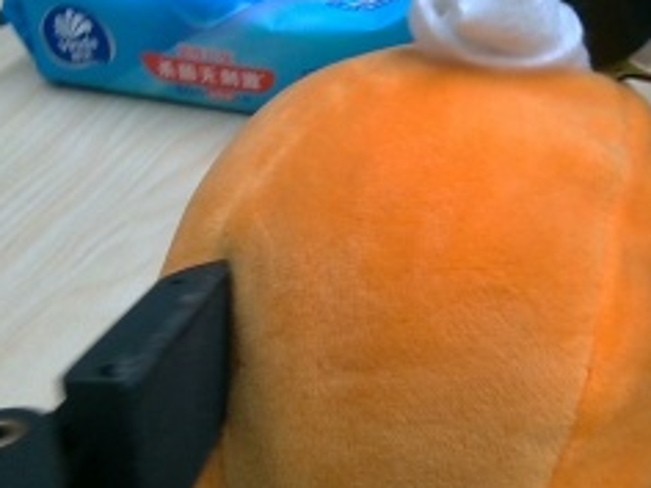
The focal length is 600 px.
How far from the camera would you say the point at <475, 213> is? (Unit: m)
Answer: Looks like 0.074 meters.
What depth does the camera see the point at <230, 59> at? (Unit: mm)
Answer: Its depth is about 269 millimeters.
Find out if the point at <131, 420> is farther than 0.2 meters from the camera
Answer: No.
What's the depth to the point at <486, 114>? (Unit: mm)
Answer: Somewhere near 79 millimeters.
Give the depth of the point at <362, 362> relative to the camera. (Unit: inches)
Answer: Depth: 2.9 inches.
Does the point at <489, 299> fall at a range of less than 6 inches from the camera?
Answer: Yes.
